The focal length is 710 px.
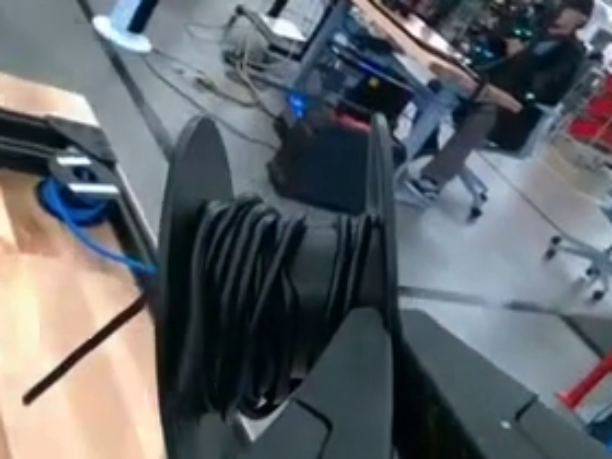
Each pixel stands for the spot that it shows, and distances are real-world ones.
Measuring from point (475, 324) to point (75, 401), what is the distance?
2686 mm

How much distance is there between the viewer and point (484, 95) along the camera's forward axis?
10.973ft

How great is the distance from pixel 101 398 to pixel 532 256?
13.014 ft

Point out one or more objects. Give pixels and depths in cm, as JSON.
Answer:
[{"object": "dark spool", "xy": [254, 304], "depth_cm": 12.1}]

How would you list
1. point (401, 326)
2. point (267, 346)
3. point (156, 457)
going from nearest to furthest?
point (401, 326) → point (267, 346) → point (156, 457)

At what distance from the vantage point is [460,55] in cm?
347.7

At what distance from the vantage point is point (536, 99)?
3.63m

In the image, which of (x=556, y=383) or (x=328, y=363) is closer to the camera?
(x=328, y=363)

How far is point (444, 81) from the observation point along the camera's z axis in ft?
10.51

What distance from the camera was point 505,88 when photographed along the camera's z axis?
139.57 inches

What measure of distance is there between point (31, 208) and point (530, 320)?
308.2 centimetres

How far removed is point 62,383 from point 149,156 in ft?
7.22

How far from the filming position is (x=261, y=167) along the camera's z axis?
10.064 ft

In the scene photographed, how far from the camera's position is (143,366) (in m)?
0.53

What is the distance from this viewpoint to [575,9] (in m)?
3.49

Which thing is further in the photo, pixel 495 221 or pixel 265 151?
pixel 495 221

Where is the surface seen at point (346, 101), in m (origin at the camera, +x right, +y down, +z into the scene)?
(0.184, -0.579, 3.181)

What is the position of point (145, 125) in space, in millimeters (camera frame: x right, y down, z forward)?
(-633, -410, 2787)
